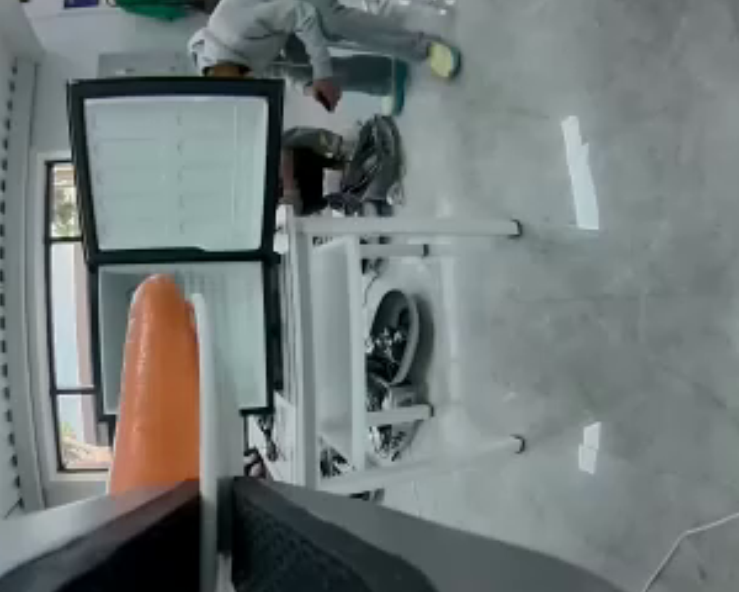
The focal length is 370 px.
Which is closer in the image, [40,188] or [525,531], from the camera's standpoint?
[525,531]

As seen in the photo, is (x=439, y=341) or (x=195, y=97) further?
(x=439, y=341)

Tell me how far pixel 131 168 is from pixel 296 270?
17.73 inches

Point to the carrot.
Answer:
(149, 388)

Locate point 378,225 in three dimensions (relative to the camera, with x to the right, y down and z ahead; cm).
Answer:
(2.6, -18.3, 100.7)

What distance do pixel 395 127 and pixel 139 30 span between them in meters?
3.775

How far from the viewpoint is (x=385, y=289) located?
198.6cm

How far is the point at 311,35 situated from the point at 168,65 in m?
3.327

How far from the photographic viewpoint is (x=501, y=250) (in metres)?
1.349

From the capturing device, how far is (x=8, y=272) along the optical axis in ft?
7.951

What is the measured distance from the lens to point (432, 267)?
5.505ft

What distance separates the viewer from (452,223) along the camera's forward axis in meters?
1.114

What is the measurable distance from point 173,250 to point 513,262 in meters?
1.067

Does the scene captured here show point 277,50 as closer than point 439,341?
Yes

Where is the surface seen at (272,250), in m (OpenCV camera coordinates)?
(-0.230, -0.112, 0.884)

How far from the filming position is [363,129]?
188.1cm

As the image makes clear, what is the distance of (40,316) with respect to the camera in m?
2.698

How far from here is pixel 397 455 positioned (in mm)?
1851
